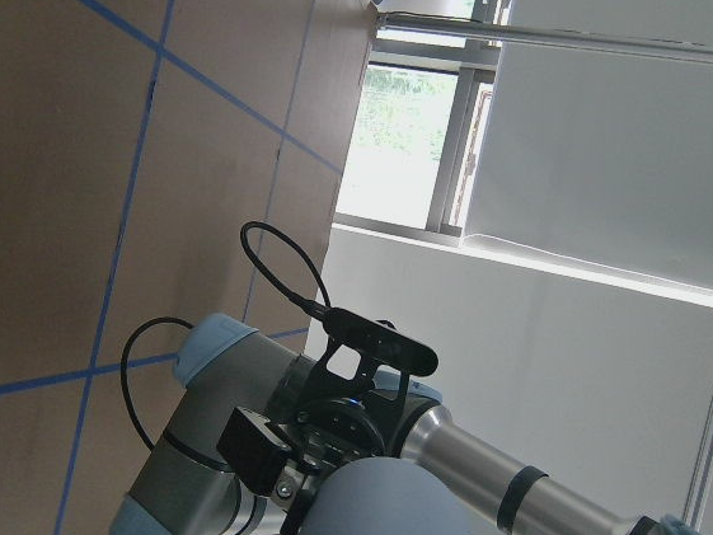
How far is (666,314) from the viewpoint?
228.0 centimetres

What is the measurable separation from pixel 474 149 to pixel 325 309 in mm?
2471

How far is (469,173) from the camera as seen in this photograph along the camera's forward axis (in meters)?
2.768

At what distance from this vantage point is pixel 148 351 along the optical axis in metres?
0.816

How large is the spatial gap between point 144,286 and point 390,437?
478mm

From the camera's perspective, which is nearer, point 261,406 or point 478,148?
point 261,406

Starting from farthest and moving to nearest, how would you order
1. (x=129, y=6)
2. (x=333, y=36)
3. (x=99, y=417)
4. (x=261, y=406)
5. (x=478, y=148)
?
(x=478, y=148)
(x=333, y=36)
(x=99, y=417)
(x=129, y=6)
(x=261, y=406)

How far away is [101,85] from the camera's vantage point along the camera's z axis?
618 mm

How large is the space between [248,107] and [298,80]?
191 mm

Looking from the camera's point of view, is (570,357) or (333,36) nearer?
(333,36)

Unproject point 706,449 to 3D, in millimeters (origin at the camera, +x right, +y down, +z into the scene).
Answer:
(718, 374, 1227)

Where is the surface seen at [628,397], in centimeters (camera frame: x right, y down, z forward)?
(105.1, 50.2, 230.9)

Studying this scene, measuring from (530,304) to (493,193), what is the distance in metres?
0.480

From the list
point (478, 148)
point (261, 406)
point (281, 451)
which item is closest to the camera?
point (281, 451)

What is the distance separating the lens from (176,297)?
85.7 centimetres

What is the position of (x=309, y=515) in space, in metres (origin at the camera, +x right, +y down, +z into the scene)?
(-0.021, 0.110, 0.262)

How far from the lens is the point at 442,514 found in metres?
0.242

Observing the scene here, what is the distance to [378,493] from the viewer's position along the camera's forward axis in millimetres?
245

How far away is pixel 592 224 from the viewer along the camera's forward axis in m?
2.362

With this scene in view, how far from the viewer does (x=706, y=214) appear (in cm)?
225.2

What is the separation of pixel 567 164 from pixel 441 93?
0.749 metres

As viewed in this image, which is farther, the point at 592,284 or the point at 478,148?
the point at 478,148

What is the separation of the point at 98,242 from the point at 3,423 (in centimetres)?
21.4
